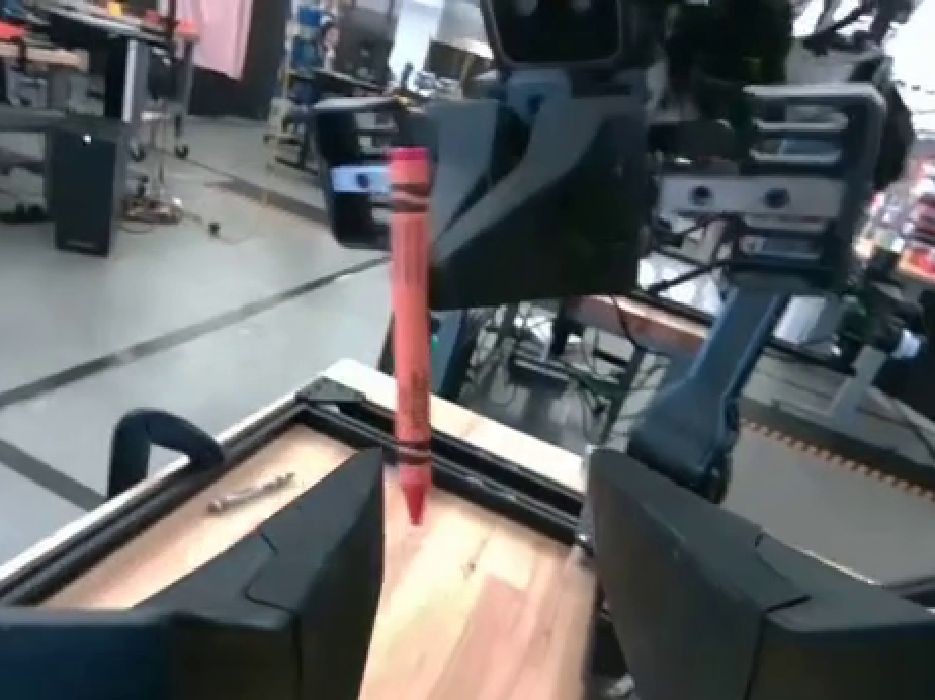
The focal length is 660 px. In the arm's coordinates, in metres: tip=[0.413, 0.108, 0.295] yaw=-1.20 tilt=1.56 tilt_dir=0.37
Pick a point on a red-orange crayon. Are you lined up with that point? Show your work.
Red-orange crayon: pixel (405, 158)
Going straight down, the gripper lands: below the image
Gap right in the image ≈ -0.028 m
Gap up in the image ≈ 0.054 m
Image right, in the arm's axes = (cos(yaw), sin(yaw)) = (cos(-1.20), sin(-1.20)) = (0.362, -0.932)
Image up, in the arm's axes = (-sin(yaw), cos(yaw)) = (0.932, 0.362)
Move = gap right × image right + gap up × image up = -0.028 × (0.362, -0.932) + 0.054 × (0.932, 0.362) = (0.040, 0.046) m
Goal = tip + move = (0.413, 0.108) + (0.040, 0.046) = (0.453, 0.154) m
Distance to move = √(0.040² + 0.046²) = 0.061 m
Lined up (within 0.02 m)? 0.061 ≥ 0.02, so no
